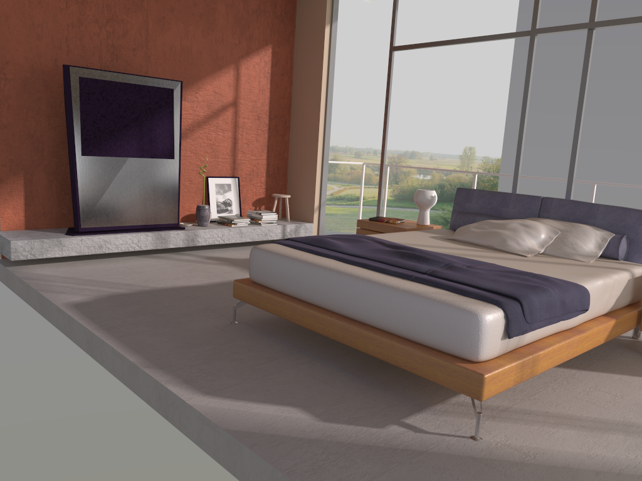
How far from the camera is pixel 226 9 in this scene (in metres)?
6.53

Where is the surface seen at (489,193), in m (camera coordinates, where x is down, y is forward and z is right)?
(-0.42, 4.99, 1.52)

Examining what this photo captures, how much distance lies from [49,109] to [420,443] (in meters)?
4.82

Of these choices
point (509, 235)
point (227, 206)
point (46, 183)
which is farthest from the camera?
point (227, 206)

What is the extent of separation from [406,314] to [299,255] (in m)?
0.96

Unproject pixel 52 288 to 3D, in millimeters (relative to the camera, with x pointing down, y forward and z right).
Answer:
(384, 4453, -2152)

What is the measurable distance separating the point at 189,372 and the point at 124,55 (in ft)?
13.5

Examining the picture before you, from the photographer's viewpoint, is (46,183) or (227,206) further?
(227,206)

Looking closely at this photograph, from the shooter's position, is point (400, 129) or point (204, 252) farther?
point (400, 129)

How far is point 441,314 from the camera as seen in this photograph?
8.62 feet

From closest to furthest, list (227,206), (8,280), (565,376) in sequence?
1. (565,376)
2. (8,280)
3. (227,206)

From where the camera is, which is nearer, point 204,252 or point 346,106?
point 204,252

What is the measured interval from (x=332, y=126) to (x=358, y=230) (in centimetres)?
1877

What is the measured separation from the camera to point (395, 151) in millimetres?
23998

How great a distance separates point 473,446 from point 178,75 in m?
5.25

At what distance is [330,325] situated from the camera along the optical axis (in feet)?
10.3

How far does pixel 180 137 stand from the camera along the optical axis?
595 cm

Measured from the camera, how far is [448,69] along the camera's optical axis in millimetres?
23532

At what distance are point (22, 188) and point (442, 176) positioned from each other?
20.7 m

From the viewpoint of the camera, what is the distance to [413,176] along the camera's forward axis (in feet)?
79.4

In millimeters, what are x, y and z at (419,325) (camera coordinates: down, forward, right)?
(416, 2722, 480)

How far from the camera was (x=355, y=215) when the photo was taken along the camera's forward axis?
24381mm

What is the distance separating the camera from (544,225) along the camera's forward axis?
13.9ft
